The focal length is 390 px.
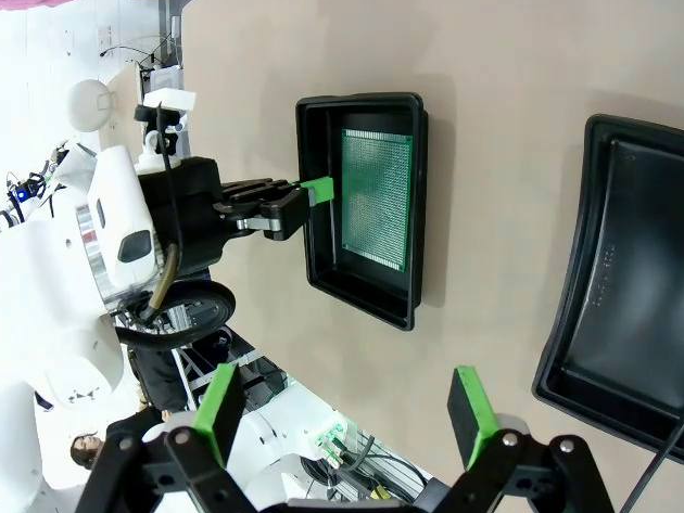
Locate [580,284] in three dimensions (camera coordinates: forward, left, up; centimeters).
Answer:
(20.6, -14.6, -1.6)

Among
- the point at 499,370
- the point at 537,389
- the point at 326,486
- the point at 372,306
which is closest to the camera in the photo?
the point at 537,389

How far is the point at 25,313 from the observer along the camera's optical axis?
189 mm

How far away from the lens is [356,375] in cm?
44.9

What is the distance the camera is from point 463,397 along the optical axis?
113 mm

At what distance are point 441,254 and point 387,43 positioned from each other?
0.583 feet

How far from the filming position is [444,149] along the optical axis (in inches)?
10.85

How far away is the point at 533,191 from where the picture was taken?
0.234 metres

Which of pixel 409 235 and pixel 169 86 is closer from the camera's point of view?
pixel 409 235

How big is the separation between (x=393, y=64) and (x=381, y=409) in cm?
36.6

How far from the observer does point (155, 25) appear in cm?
254.7

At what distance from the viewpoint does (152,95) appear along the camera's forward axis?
0.233 metres

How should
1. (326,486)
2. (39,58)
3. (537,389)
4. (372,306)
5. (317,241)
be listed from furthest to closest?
1. (39,58)
2. (326,486)
3. (317,241)
4. (372,306)
5. (537,389)

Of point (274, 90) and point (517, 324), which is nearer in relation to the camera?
point (517, 324)

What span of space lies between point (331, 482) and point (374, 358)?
67.7 cm

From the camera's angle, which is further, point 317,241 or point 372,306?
point 317,241

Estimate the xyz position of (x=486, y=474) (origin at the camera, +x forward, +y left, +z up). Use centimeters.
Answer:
(7.3, -3.3, -4.9)

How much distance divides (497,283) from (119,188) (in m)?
0.267

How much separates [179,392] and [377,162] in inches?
69.72

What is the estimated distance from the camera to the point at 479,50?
0.228 m

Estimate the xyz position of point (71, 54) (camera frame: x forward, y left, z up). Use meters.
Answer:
(2.155, 2.061, 1.561)

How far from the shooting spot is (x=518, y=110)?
0.734ft

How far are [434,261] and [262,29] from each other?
322 mm
